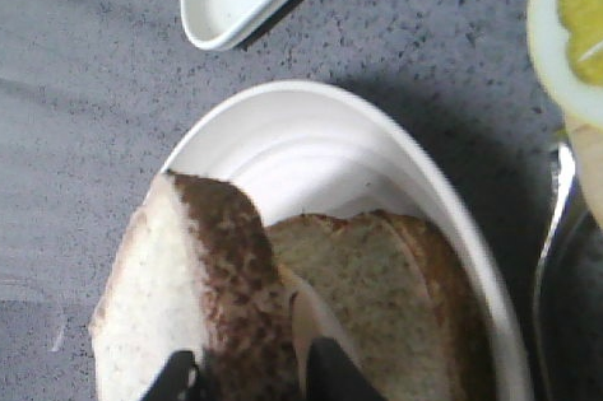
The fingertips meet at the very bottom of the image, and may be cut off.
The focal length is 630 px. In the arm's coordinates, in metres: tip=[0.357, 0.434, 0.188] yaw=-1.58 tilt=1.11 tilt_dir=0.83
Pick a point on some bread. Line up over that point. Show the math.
Bread: at (385, 270)
Spot straight below the gripper: (442, 392)
Offset right in the image ≈ -0.011 m
Offset up in the image ≈ 0.030 m
Image right, in the arm's axes = (cos(yaw), sin(yaw)) = (cos(-1.58), sin(-1.58)) = (-0.009, -1.000)
Image up, in the arm's axes = (-sin(yaw), cos(yaw)) = (1.000, -0.009)
Move = offset right · image right + offset up · image up = -0.011 · (-0.009, -1.000) + 0.030 · (1.000, -0.009) = (0.030, 0.011) m
Goal = tip + move = (0.357, 0.434) + (0.030, 0.011) = (0.387, 0.445) m
Distance to move = √(0.030² + 0.011²) = 0.032 m
Lined up before moving (within 0.02 m)? 0.032 ≥ 0.02, so no
